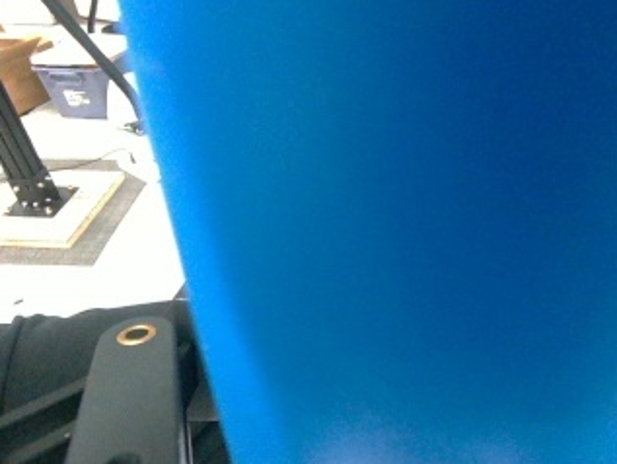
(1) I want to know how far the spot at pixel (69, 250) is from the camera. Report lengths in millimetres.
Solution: 1438 millimetres
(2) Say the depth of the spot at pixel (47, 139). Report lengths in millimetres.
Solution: 2105 millimetres
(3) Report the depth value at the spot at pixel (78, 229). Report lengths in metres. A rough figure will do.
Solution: 1.50 metres
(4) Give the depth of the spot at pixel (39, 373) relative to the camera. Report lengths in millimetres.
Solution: 348 millimetres
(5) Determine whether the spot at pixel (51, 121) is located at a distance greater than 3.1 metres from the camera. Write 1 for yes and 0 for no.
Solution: 0
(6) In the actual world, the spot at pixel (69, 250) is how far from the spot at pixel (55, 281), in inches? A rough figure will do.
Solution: 6 inches
